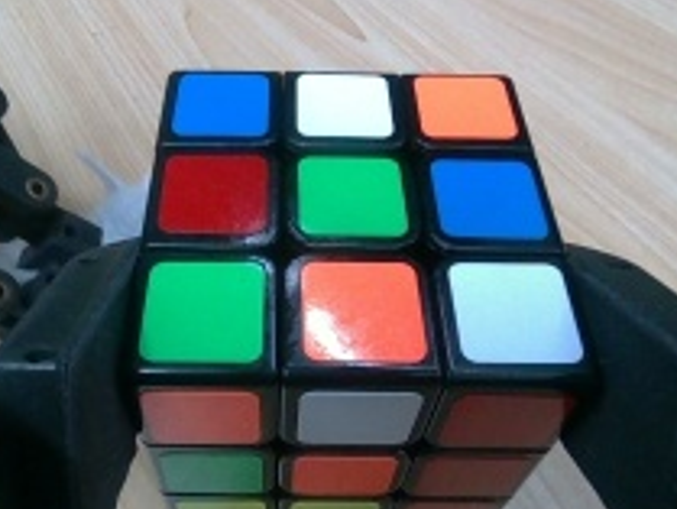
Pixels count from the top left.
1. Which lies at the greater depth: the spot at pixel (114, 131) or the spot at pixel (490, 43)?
That would be the spot at pixel (490, 43).
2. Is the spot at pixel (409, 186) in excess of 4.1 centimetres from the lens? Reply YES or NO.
YES
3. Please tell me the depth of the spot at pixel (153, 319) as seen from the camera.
The camera is 7.4 centimetres from the spot at pixel (153, 319).
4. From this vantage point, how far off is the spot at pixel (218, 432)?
The spot at pixel (218, 432) sits about 8.1 centimetres away.
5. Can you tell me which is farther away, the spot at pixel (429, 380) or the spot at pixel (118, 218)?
The spot at pixel (118, 218) sits farther back.
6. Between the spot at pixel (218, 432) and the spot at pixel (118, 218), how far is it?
About 14.8 centimetres apart.
